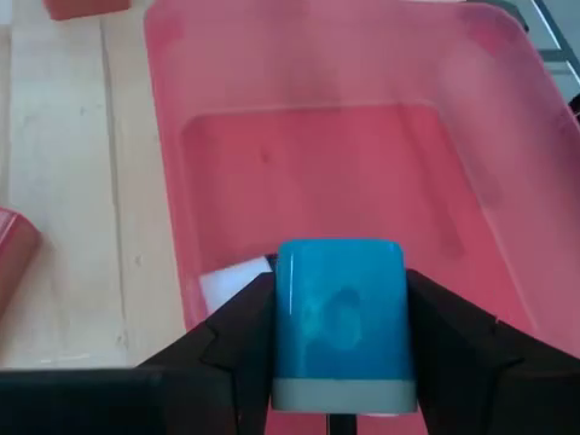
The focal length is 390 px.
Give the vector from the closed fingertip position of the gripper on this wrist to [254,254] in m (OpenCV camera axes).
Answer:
(-0.031, -0.002, 0.082)

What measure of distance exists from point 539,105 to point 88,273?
0.228 metres

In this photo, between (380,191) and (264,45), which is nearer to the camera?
(264,45)

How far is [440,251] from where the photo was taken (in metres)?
0.213

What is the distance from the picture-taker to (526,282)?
21.0 centimetres

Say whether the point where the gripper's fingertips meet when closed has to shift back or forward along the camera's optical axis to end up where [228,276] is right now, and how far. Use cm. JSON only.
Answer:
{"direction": "forward", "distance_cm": 6.7}

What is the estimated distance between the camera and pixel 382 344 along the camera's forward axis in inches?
3.24

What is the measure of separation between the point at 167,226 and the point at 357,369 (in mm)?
134

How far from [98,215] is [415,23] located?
18.2cm

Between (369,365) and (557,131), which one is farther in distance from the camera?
(557,131)

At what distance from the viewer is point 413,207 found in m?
0.222

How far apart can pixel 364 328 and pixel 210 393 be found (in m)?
0.044

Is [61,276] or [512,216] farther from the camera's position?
[512,216]

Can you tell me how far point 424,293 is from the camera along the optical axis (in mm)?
88

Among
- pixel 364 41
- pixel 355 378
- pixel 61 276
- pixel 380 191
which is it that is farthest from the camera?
pixel 380 191

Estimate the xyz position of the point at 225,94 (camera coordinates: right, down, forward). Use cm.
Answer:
(-3.4, -6.5, 20.8)

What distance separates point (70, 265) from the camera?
17.4cm

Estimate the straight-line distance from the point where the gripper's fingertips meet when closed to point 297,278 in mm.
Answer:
25

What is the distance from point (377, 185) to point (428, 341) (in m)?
0.151

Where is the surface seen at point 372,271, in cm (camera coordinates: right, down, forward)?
(1.9, 1.2, 8.8)

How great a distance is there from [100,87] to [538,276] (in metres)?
0.257

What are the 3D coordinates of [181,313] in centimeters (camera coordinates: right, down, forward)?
(-4.8, 4.3, 17.5)

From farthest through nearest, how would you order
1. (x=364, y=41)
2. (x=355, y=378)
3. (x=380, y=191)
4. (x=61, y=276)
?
(x=380, y=191)
(x=364, y=41)
(x=61, y=276)
(x=355, y=378)

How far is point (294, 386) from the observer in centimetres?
8.1

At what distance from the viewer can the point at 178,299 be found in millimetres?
177

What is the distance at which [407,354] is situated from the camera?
3.27 inches

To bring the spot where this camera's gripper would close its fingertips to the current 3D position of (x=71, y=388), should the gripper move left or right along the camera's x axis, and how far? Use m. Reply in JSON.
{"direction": "left", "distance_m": 0.034}
